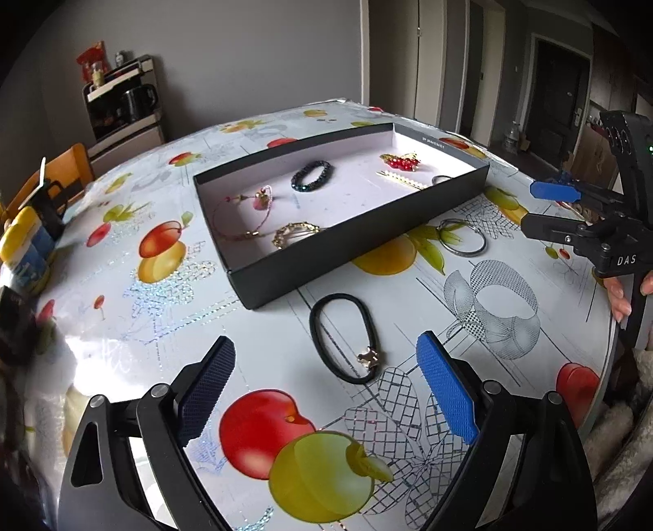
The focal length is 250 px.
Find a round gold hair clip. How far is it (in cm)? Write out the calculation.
Pixel: (302, 227)
Edge pixels: (272, 242), (311, 223)
Size in the image = sqrt((311 - 272)**2 + (242 - 223)**2) = 43 px
Physical size ~ 3.7 cm
Depth = focal length * physical size / size in the image = 250 * 3.7 / 43 = 21.5 cm
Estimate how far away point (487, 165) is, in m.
0.225
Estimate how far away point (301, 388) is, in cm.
12.8
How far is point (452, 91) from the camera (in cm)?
170.4
